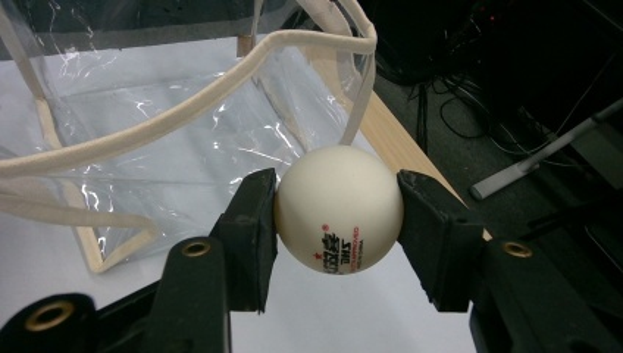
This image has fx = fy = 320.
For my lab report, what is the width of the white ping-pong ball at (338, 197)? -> approx. 3.5 centimetres
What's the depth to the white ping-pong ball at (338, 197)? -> approx. 8.3 centimetres
